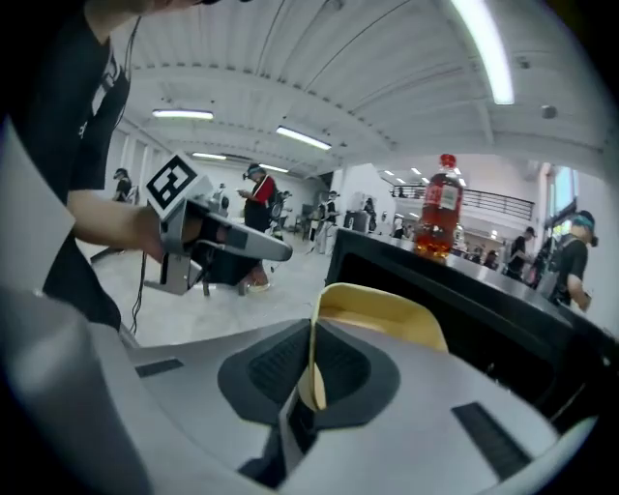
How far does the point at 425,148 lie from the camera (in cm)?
194.5

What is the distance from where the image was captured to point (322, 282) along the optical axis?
2.225 metres

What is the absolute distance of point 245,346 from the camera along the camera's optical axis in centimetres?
6.2

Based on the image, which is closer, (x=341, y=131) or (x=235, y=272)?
(x=235, y=272)

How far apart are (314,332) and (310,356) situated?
0.76 inches

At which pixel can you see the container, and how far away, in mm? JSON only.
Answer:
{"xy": [378, 316], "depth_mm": 147}

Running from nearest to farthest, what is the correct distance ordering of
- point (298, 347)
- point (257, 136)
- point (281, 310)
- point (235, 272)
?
point (298, 347)
point (235, 272)
point (281, 310)
point (257, 136)

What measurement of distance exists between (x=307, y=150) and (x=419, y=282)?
433.3 centimetres

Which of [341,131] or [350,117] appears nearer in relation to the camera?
[350,117]

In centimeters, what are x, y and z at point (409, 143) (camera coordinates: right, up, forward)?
(187.5, 198.1, 215.1)

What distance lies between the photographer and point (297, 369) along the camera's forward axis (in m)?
0.082

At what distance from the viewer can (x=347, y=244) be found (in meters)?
0.254

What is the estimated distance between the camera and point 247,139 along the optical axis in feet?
10.421

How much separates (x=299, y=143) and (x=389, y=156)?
2.174m

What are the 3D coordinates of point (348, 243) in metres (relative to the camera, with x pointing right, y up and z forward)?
(0.065, 0.006, 0.251)

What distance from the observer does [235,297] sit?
1.442 meters

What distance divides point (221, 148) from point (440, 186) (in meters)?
5.344

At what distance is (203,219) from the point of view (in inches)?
5.19
